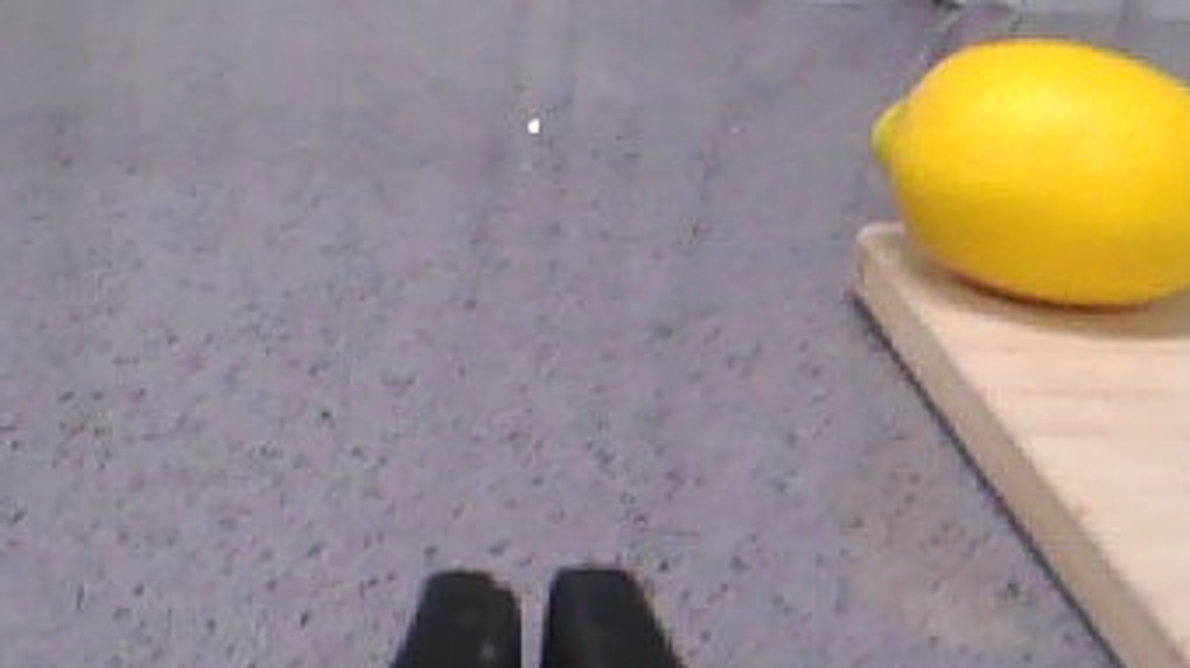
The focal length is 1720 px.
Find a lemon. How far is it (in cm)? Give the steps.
Location: (1065, 169)
Endpoints: (1069, 43), (1069, 302)
Apparent size = 302 - 43 = 259 px
Actual size ≈ 6.2 cm
Distance = focal length × actual size / apparent size = 1720 × 6.2 / 259 = 41.2 cm
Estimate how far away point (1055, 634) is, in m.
0.32
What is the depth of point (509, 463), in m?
0.36
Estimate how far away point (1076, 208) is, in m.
0.40
